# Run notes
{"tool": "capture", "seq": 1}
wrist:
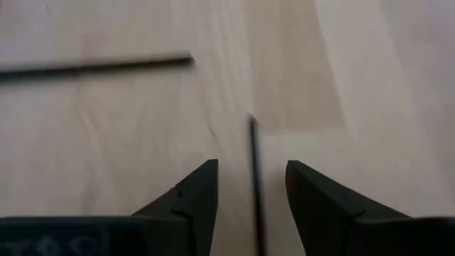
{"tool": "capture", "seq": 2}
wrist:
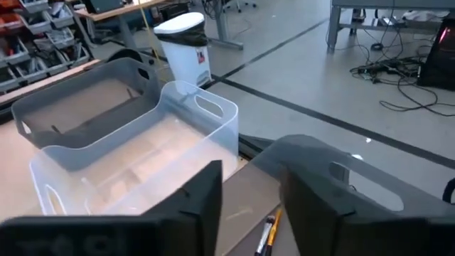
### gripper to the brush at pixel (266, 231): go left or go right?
I'd say right.

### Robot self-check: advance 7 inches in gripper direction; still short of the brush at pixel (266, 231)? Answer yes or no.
No

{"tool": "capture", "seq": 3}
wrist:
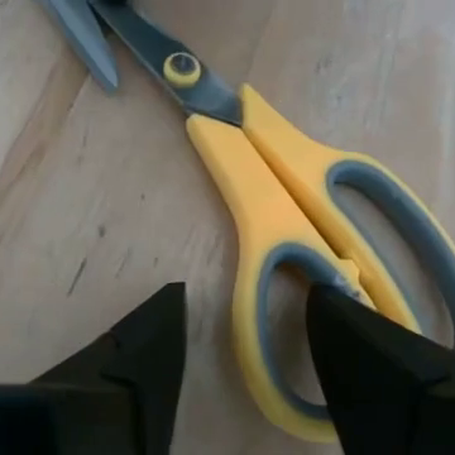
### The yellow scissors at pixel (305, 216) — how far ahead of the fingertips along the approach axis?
0.2 inches more.

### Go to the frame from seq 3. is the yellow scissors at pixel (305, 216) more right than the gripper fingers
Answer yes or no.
Yes

